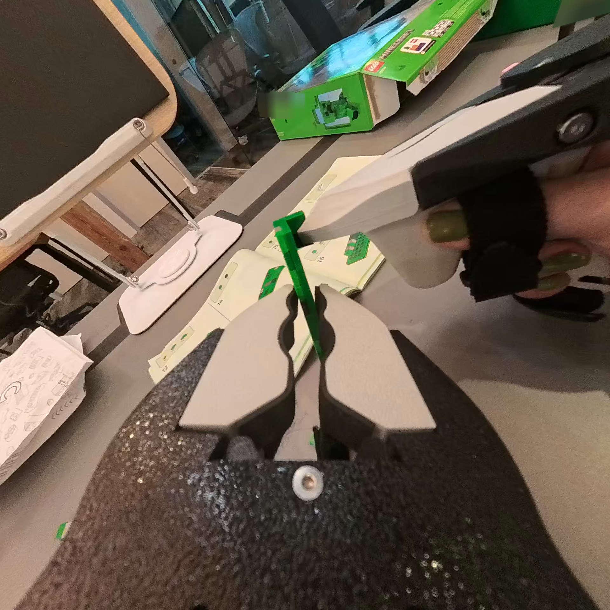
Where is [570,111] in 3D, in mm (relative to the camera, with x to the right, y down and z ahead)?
(64, -46, 62)

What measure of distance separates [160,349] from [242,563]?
1.055 feet

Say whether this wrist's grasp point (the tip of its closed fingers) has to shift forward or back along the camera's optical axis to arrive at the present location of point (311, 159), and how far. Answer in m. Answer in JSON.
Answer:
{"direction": "forward", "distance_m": 0.298}

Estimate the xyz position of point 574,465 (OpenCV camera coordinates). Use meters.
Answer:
(0.121, 0.072, 0.115)

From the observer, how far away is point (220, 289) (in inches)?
12.25

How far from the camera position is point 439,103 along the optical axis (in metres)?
0.355

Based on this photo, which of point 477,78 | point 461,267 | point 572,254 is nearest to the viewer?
point 572,254

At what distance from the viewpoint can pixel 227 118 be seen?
249.6cm

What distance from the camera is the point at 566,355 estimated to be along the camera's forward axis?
0.453 ft

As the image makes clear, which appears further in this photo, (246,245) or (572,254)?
(246,245)

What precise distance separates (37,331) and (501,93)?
1.904 ft

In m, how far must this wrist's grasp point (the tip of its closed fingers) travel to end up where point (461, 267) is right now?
0.134

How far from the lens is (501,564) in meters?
0.040

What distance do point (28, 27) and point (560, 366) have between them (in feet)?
1.761

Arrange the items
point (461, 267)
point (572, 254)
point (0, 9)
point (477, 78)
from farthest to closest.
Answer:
point (477, 78)
point (0, 9)
point (461, 267)
point (572, 254)

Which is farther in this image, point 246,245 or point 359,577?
point 246,245

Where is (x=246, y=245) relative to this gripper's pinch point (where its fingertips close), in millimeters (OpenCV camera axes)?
(-84, -77, 223)

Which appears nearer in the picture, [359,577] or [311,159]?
[359,577]

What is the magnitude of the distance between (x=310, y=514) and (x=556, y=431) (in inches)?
5.72

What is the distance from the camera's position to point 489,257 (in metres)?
0.091

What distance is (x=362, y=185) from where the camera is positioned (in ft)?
0.315

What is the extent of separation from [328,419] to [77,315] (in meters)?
2.645

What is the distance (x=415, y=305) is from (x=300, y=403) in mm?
114

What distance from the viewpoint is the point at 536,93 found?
0.073m

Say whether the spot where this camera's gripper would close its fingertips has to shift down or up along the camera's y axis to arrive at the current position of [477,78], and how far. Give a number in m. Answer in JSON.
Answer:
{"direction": "up", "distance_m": 0.299}

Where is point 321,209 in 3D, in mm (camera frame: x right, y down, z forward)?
(7, -42, 112)

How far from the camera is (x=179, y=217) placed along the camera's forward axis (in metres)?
2.809
